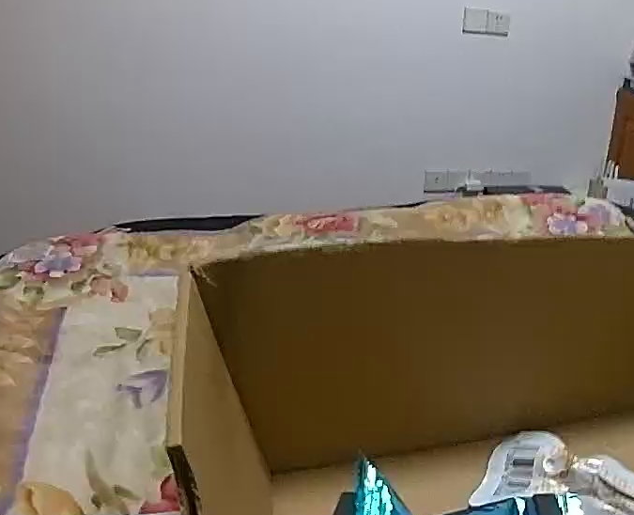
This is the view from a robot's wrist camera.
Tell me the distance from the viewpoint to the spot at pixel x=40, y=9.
Close to 159 centimeters.
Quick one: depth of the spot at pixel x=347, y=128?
I'd estimate 194 centimeters.
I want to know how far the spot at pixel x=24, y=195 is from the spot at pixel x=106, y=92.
Best guess: 46 centimeters.
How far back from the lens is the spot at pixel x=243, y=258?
Maybe 24 centimeters.
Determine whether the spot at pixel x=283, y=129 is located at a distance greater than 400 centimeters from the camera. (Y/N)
N
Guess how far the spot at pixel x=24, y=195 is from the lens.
Depth: 185 centimeters.
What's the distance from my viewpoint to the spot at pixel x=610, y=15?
Roughly 183 centimeters from the viewpoint.
